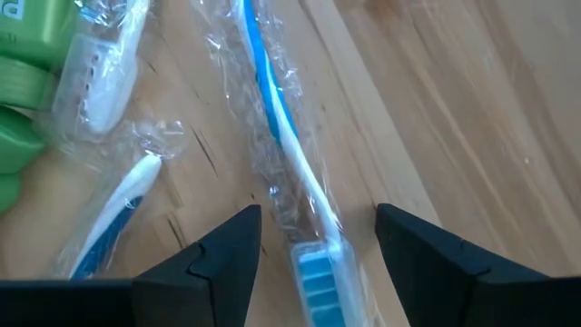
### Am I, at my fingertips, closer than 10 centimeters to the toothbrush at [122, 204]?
Yes

